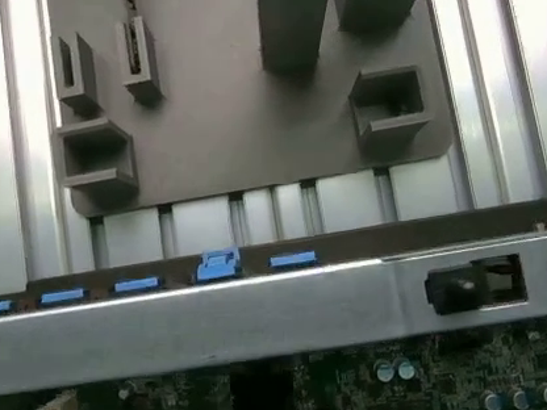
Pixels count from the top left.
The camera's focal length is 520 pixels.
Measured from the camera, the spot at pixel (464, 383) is 25 cm away.
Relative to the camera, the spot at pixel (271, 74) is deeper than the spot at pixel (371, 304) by 18 cm.
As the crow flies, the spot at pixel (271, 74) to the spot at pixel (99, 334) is 21 cm.
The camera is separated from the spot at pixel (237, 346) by 11 cm.
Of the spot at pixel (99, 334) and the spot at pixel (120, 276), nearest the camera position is the spot at pixel (99, 334).
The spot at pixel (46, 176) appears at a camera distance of 29 cm.
